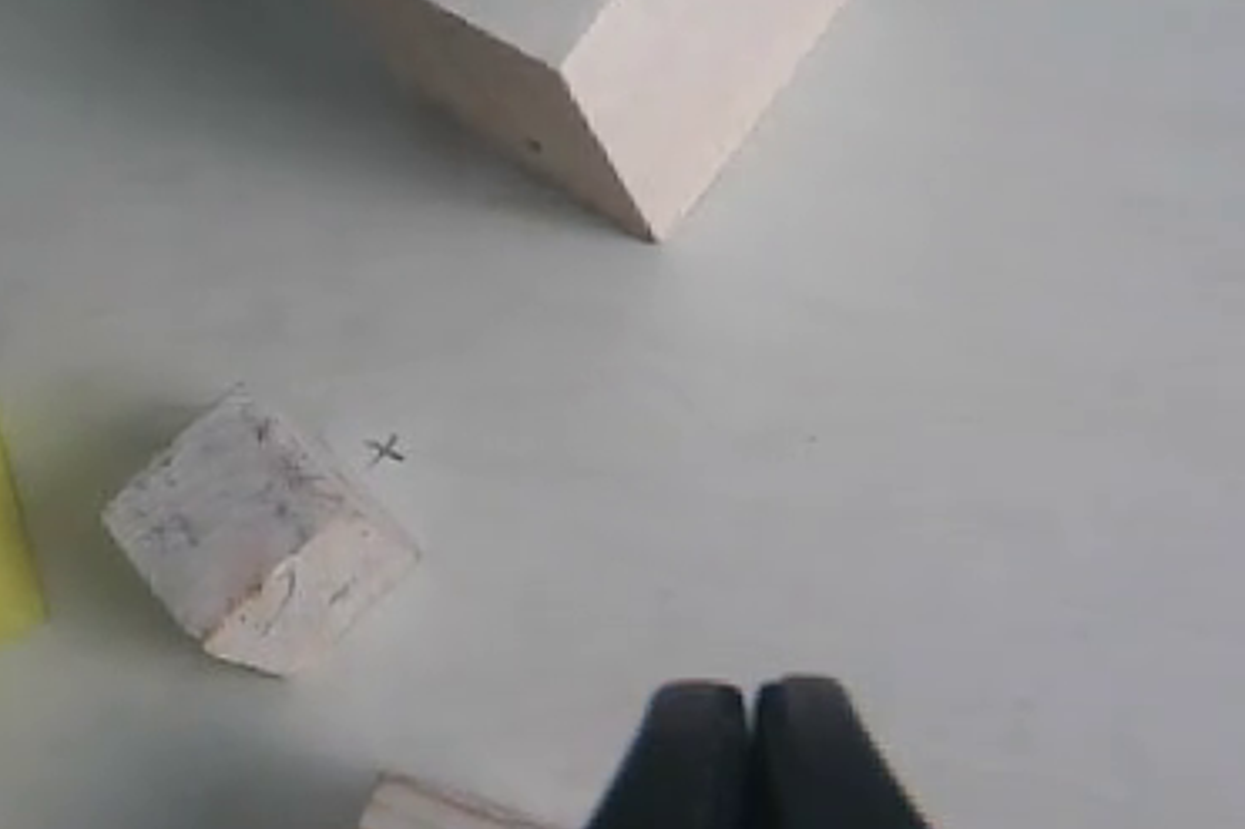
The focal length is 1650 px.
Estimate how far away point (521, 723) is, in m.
0.343
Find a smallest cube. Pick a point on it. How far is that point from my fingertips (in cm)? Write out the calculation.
Where the fingertips would meet: pixel (750, 809), depth ≈ 12.0 cm
Smallest cube: pixel (246, 528), depth ≈ 32.6 cm
Ahead = object depth - fingertip depth = 32.6 - 12.0 = 20.6 cm
Right of the fingertips ≈ -9.6 cm
Down from the fingertips ≈ 0.3 cm
Total distance = √(ahead² + right² + down²) = √(20.6² + (-9.6)² + 0.3²) = 22.7 cm
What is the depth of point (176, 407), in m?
0.386
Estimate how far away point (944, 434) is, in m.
0.345
